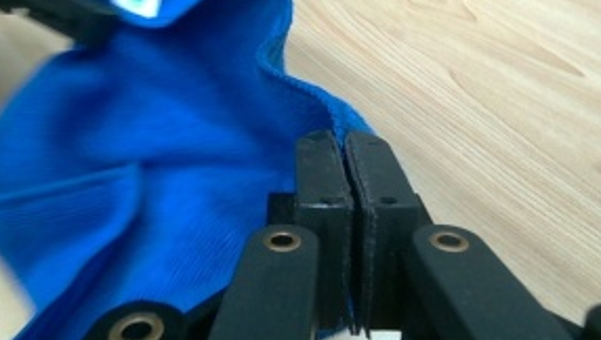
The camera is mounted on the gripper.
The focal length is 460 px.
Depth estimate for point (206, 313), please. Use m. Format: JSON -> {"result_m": 0.06}
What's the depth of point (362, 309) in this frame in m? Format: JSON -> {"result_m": 0.08}
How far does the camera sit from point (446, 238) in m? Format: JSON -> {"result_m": 0.07}
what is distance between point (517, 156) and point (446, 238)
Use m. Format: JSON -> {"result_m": 0.19}
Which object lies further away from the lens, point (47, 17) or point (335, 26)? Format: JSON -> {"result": "point (335, 26)"}
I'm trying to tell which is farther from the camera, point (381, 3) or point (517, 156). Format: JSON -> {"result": "point (381, 3)"}
